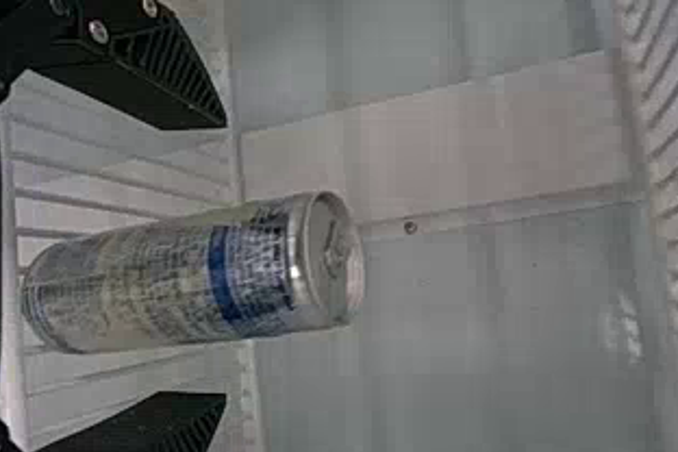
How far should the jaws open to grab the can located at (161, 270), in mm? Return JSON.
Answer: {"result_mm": 50}
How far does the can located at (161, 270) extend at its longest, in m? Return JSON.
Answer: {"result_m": 0.139}
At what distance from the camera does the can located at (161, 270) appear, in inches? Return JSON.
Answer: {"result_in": 6.7}
